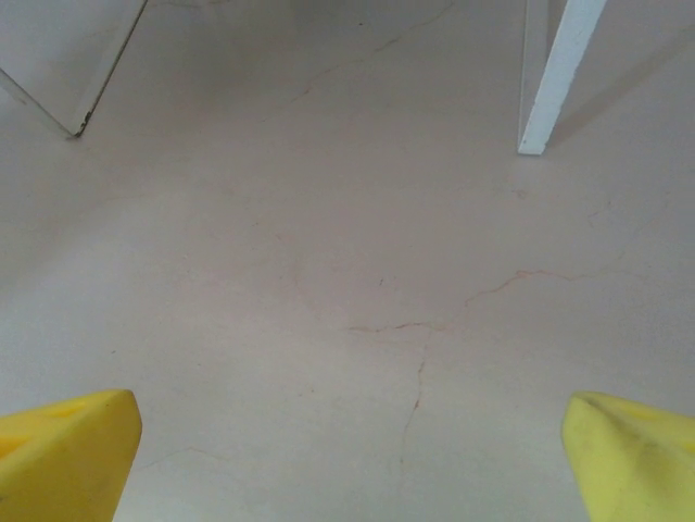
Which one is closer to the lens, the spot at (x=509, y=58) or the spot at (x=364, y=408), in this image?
It's the spot at (x=364, y=408).
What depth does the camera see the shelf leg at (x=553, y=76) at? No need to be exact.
Close to 17 centimetres.
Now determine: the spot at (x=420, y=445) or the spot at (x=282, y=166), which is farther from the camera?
The spot at (x=282, y=166) lies farther out.
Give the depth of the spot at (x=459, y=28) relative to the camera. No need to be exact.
The spot at (x=459, y=28) sits about 26 centimetres away.
